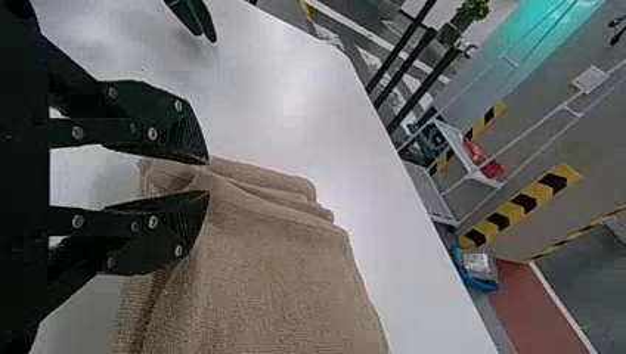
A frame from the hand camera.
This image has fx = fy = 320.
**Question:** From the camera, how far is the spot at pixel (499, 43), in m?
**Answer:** 2.215 m

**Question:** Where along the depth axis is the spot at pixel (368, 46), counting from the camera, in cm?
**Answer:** 492.8 cm

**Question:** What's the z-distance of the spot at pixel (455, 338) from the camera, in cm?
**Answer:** 35.6 cm

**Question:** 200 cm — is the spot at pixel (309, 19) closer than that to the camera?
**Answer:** no

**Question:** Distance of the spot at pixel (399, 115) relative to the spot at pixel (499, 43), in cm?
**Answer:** 84.1 cm

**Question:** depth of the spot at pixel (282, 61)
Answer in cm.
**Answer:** 64.8 cm

